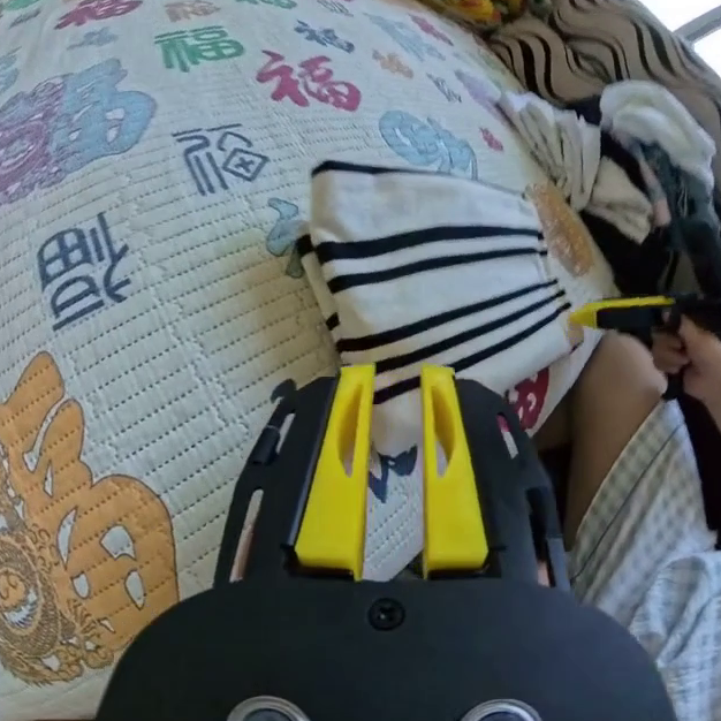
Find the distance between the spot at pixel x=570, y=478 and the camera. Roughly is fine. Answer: 441 millimeters.
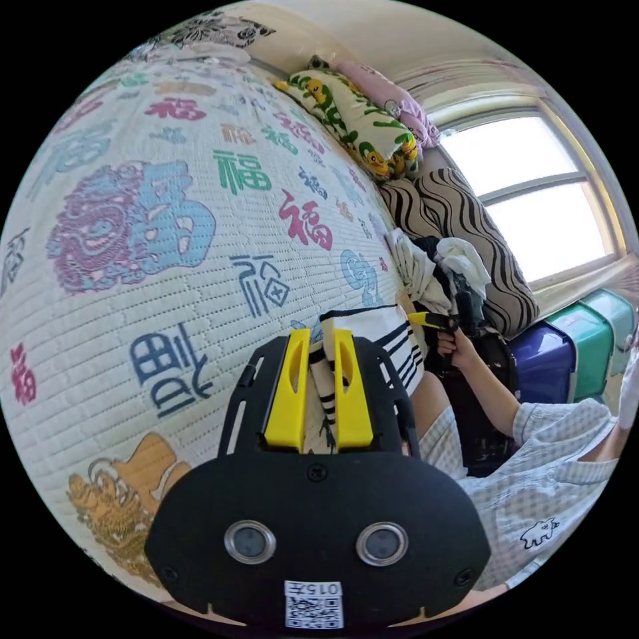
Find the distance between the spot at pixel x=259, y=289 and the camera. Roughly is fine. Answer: 235 millimeters.
